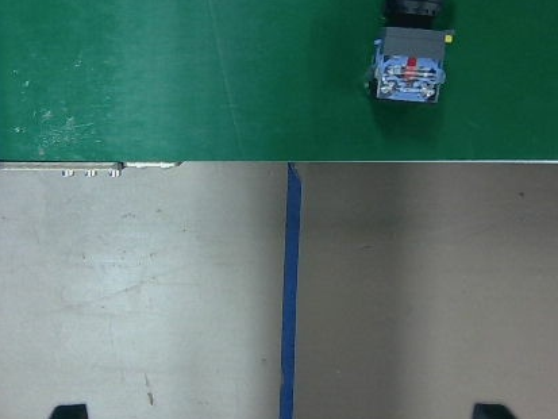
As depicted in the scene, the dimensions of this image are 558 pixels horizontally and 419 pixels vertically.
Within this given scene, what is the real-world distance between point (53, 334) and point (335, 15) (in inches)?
11.93

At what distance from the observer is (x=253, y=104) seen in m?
0.368

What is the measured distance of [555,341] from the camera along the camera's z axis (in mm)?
479

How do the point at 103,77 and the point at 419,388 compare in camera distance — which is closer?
the point at 103,77

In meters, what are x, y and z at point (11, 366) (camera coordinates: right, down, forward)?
(-0.201, 0.119, 0.463)

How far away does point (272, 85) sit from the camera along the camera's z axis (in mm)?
367

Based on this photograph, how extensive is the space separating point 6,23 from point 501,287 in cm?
37.8

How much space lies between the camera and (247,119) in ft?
1.210

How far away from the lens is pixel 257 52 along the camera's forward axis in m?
0.363

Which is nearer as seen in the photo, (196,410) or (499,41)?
(499,41)

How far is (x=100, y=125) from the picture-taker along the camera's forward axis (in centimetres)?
36.4

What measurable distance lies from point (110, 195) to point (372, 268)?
0.645 feet

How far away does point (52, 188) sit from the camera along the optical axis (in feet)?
1.439

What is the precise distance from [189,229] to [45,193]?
0.107 m

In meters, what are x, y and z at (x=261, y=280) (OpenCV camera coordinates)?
(-0.013, 0.052, 0.460)

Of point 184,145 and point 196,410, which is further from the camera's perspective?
point 196,410

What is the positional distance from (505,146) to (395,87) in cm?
8.2

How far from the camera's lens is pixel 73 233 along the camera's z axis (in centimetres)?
44.6

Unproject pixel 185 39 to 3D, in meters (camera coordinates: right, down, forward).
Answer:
(-0.054, -0.099, 0.359)

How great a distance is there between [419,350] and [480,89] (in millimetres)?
202

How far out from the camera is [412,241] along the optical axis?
46.0 cm
